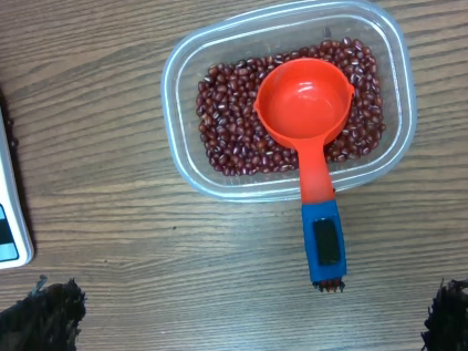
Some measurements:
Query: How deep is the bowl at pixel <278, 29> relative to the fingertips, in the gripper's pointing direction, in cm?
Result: 17.9 centimeters.
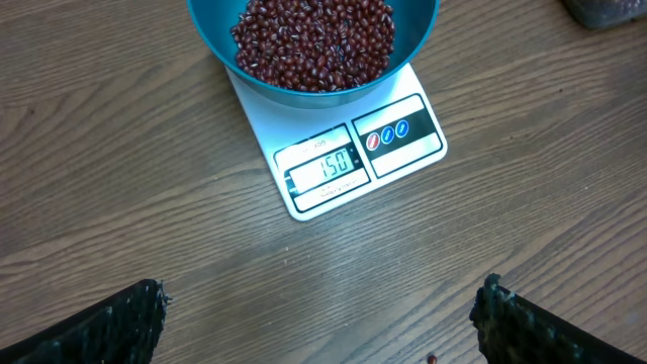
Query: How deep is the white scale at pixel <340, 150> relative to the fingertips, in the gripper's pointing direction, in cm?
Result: 19.4 centimeters.
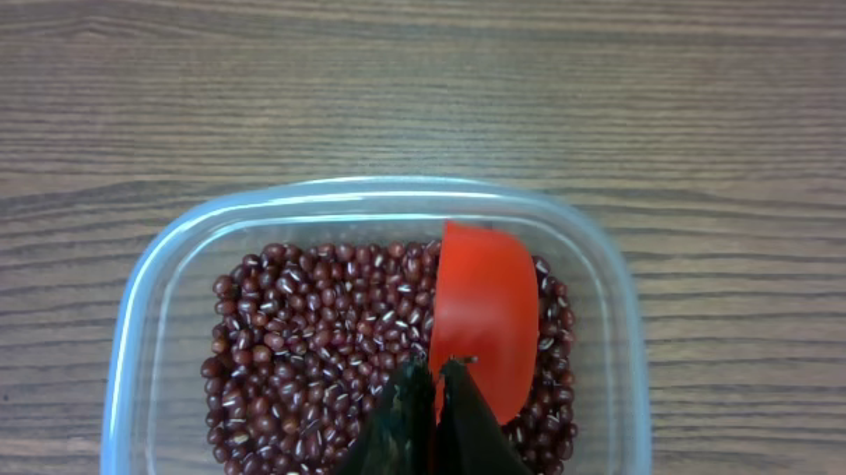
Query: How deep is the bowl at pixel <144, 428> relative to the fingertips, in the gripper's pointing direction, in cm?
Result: 2.5 centimeters.
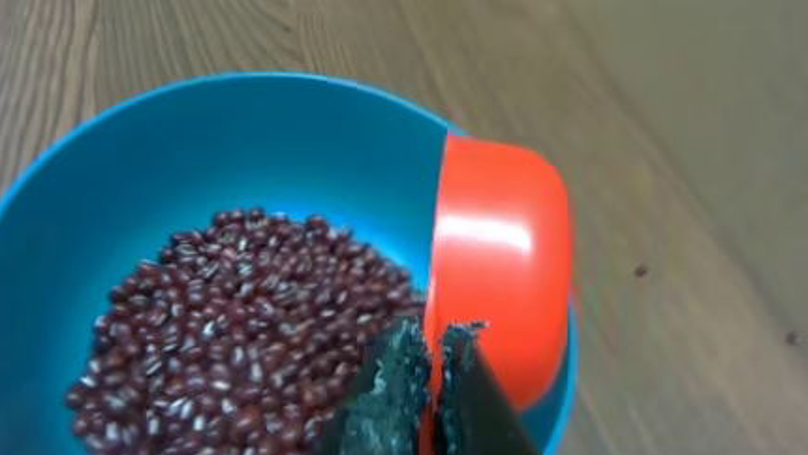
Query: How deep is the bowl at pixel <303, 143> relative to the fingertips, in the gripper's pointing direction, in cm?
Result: 15.0 centimeters.
